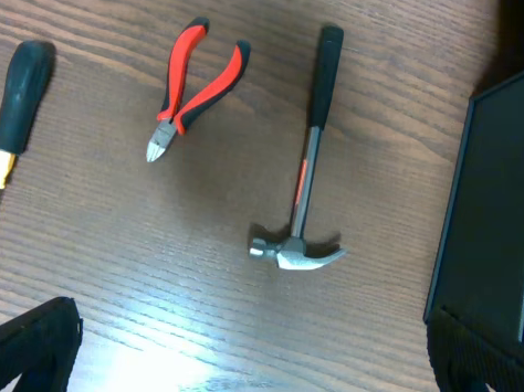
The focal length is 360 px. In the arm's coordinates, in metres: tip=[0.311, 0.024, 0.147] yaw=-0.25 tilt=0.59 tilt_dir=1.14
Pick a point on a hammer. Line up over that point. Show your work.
Hammer: pixel (286, 253)
Where the gripper would land: (226, 269)
Offset right in the picture ≈ 0.040 m
Offset up in the picture ≈ 0.011 m
Picture right, in the arm's axes = (cos(yaw), sin(yaw)) = (cos(-0.25), sin(-0.25)) = (0.969, -0.247)
Picture up, in the arm's axes = (-sin(yaw), cos(yaw)) = (0.247, 0.969)
Move = offset right × picture right + offset up × picture up = 0.040 × (0.969, -0.247) + 0.011 × (0.247, 0.969) = (0.041, 0.001) m
Goal = tip + move = (0.311, 0.024) + (0.041, 0.001) = (0.352, 0.025) m
Distance to move = √(0.041² + 0.001²) = 0.041 m
Lined up before the move (within 0.02 m)? 0.041 ≥ 0.02, so no
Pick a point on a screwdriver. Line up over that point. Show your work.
Screwdriver: pixel (30, 66)
Where the gripper would land: (226, 269)
Offset right in the picture ≈ -0.132 m
Offset up in the picture ≈ 0.132 m
Picture right, in the arm's axes = (cos(yaw), sin(yaw)) = (cos(-0.25), sin(-0.25)) = (0.969, -0.247)
Picture up, in the arm's axes = (-sin(yaw), cos(yaw)) = (0.247, 0.969)
Move = offset right × picture right + offset up × picture up = -0.132 × (0.969, -0.247) + 0.132 × (0.247, 0.969) = (-0.095, 0.161) m
Goal = tip + move = (0.311, 0.024) + (-0.095, 0.161) = (0.216, 0.185) m
Distance to move = √((-0.095)² + 0.161²) = 0.187 m
Lined up before the move (within 0.02 m)? 0.187 ≥ 0.02, so no
